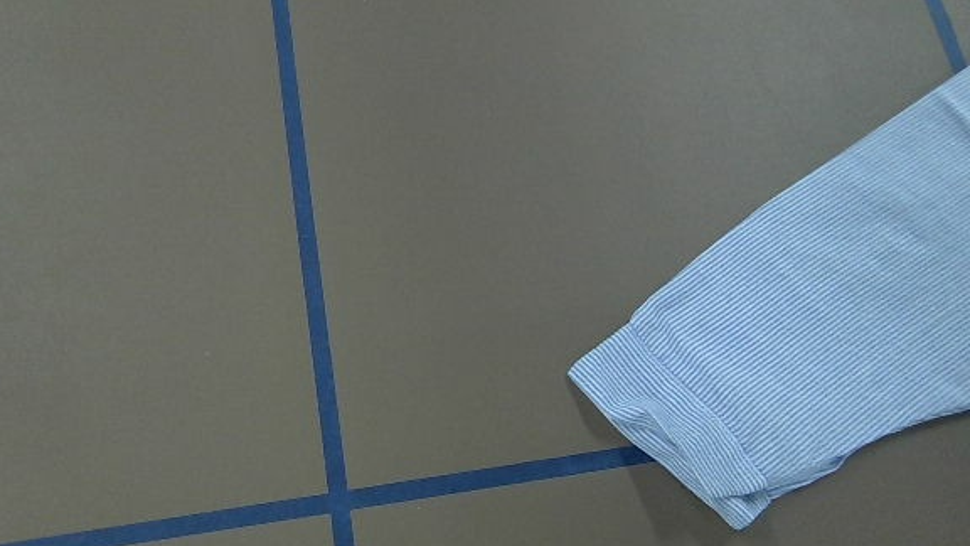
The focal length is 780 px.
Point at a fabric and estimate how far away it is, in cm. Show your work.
Pixel: (810, 337)
Edges: (761, 209), (905, 424)
Size in pixels = √((905 − 761)² + (424 − 209)²) = 259 px
Actual size ≈ 13.6 cm
Distance = focal length × actual size ÷ size in pixels = 780 × 13.6 ÷ 259 = 41.0 cm
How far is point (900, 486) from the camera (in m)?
0.402
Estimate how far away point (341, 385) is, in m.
0.413
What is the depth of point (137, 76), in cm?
46.0
